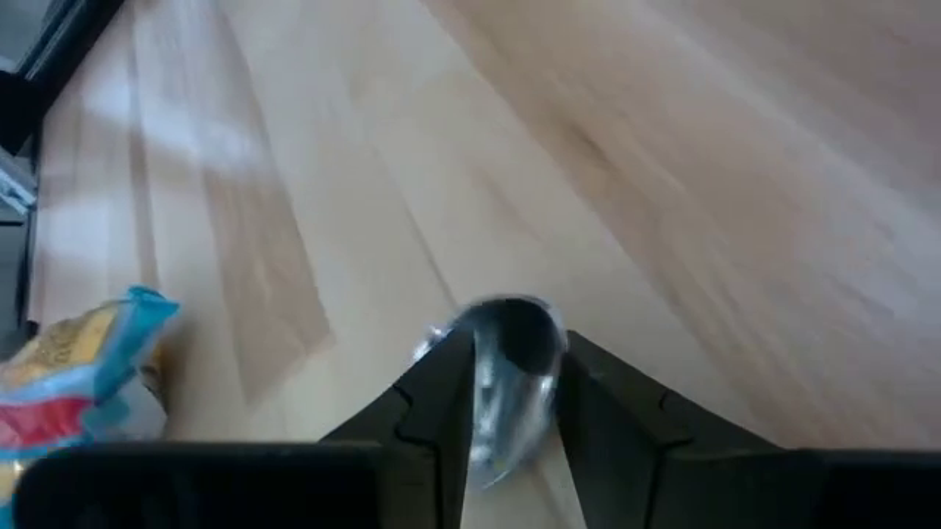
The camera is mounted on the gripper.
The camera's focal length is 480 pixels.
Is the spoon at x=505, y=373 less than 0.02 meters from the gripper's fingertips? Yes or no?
Yes

